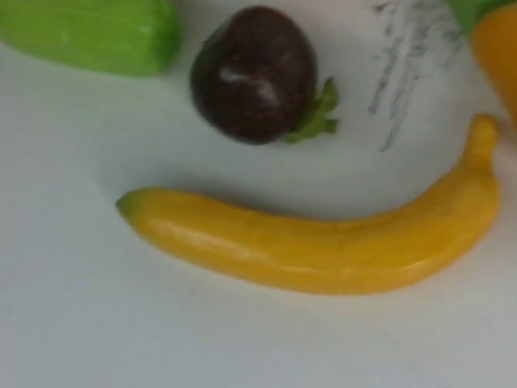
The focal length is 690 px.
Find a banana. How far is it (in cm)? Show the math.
Position in the image: (319, 243)
Endpoints: (181, 258), (499, 189)
Size in the image = √((499 - 181)² + (258 - 189)²) = 325 px
Physical size ≈ 15.0 cm
Distance from the camera = focal length · physical size / size in the image = 690 · 15.0 / 325 = 31.8 cm
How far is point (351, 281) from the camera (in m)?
0.31
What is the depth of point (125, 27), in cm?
34.9
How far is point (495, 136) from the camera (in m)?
0.33
